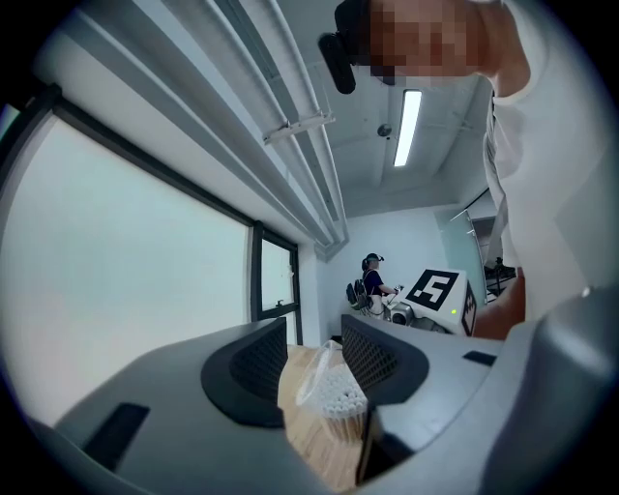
(1) Of the surface at (208, 295) and the surface at (407, 215), which lies nearer to the camera?
Solution: The surface at (208, 295) is nearer the lens.
(2) The surface at (225, 258) and the surface at (379, 210): which is further from the camera?
Solution: That would be the surface at (379, 210).
(3) How far back from the lens is the surface at (185, 316) (m)?
Solution: Depth: 0.65m.
(4) Out of the surface at (280, 249) and the surface at (354, 153), which one is the farther away?
Solution: That would be the surface at (354, 153).
(5) Report the point-to-point distance between the surface at (379, 210) and the surface at (225, 258). Report lengths in m.
Solution: The distance is about 2.98m.
(6) Estimate how far the surface at (280, 249) lies from the surface at (407, 215) in the physical scene. Report lengths in m.
Solution: The distance is about 2.65m.
(7) Based on this photo, what's the distance between the surface at (354, 153) and the surface at (185, 316) (m)?
Solution: Estimated: 3.16m.
